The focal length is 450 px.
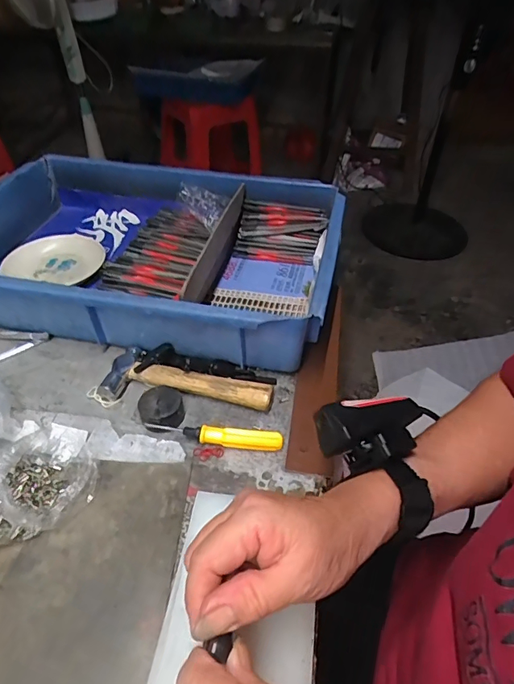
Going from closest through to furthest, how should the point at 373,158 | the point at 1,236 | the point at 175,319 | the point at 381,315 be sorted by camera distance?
the point at 175,319 → the point at 1,236 → the point at 381,315 → the point at 373,158

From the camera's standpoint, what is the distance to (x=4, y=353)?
467mm

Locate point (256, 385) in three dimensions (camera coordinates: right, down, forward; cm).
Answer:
(0.0, 4.0, 41.1)

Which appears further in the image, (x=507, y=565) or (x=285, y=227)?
(x=285, y=227)

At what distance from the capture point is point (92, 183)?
2.153ft

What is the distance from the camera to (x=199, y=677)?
197 millimetres

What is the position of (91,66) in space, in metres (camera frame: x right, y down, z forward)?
(-0.783, -1.306, 2.129)

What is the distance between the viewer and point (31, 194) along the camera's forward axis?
626 millimetres

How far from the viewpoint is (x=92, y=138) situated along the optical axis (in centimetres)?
216.7

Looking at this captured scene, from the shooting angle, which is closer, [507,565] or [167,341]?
[507,565]

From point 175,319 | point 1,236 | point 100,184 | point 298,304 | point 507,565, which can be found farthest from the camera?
point 100,184

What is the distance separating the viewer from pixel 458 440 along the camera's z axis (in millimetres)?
319

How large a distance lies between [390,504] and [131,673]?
0.602 ft

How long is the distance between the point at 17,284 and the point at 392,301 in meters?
1.41

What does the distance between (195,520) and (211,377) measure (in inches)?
5.12

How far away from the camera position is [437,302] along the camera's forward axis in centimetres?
170.8

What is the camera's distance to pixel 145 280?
0.52 m

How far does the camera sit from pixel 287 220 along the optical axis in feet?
2.00

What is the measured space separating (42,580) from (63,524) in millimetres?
38

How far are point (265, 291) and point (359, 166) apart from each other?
2.39 metres

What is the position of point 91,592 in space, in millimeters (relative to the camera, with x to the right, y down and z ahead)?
(-110, 166, 299)

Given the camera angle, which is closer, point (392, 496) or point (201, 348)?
point (392, 496)

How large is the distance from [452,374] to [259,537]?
0.90 m
